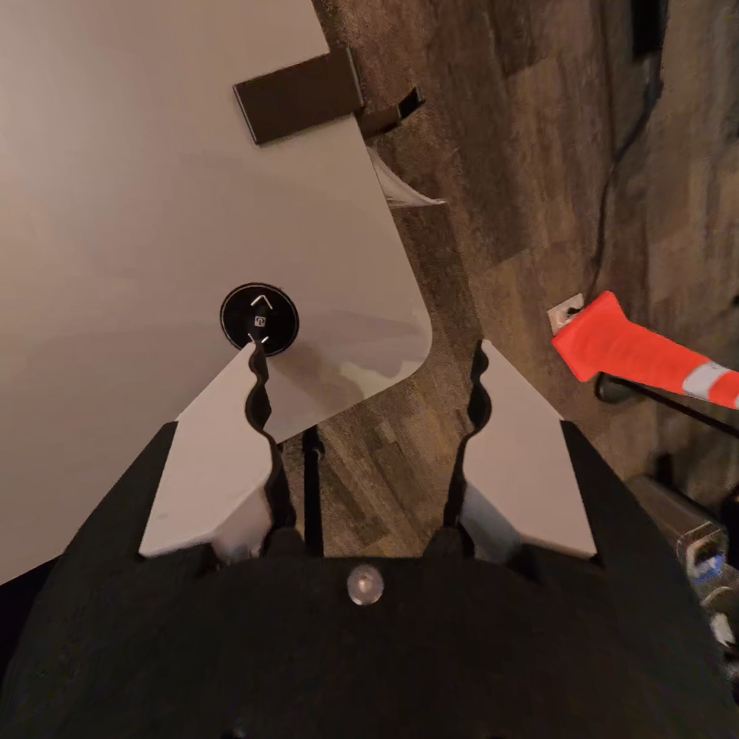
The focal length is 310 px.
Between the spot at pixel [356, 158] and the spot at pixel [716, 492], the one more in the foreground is the spot at pixel [356, 158].
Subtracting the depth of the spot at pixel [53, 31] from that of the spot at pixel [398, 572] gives -4.8 cm.
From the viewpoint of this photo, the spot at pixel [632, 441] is 170.5 cm away.
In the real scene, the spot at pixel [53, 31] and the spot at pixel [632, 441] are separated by 228.7 cm, point to point.
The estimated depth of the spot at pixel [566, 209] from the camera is 112.8 cm.
